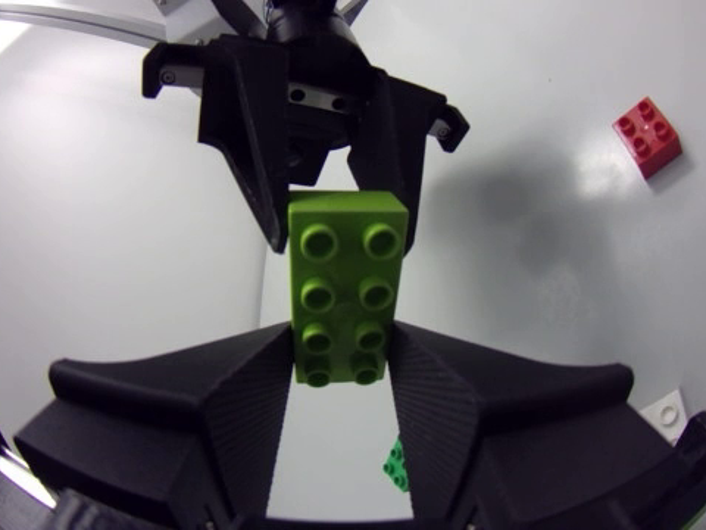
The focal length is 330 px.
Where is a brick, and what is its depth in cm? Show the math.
Position in the image: (347, 296)
Opposite edges: (290, 288), (396, 288)
Size in pixels = 396 - 290 = 106 px
Physical size ≈ 3.1 cm
Distance from the camera = focal length · physical size / size in pixels = 330 · 3.1 / 106 = 9.7 cm
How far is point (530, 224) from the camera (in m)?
0.194
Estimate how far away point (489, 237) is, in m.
0.224
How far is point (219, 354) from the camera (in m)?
0.064
